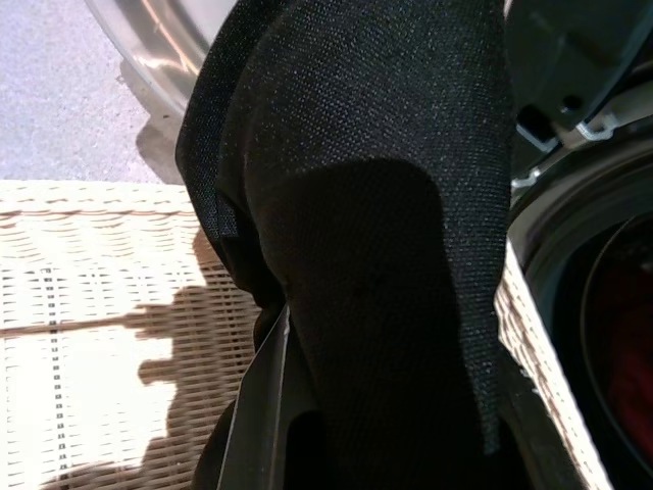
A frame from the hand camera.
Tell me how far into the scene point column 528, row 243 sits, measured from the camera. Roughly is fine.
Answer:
0.32 m
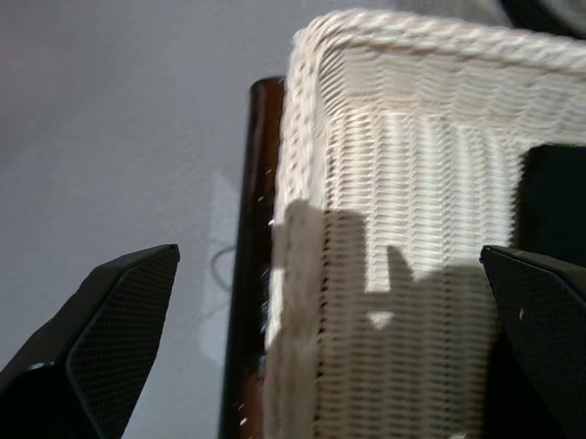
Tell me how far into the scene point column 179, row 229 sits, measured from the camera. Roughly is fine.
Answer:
0.62 m
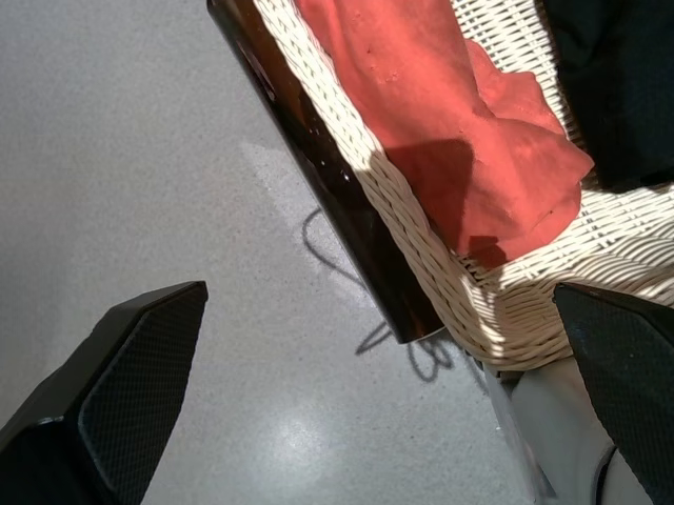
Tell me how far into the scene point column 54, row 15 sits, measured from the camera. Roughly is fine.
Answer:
0.73 m
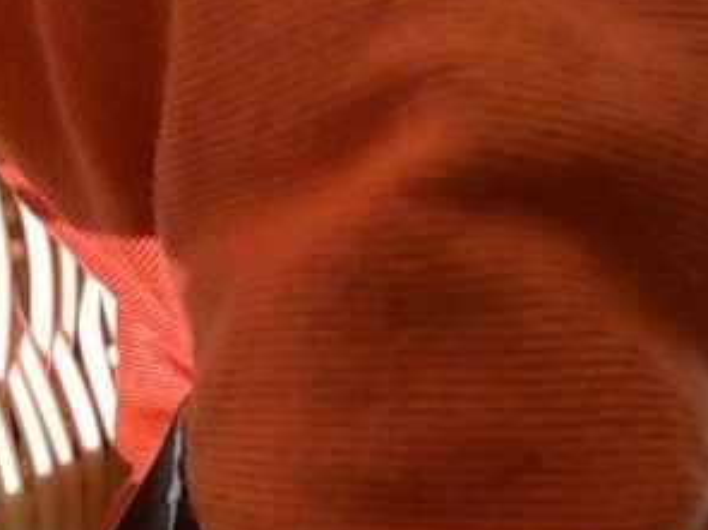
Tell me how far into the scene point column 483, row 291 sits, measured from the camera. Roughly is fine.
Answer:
0.06 m
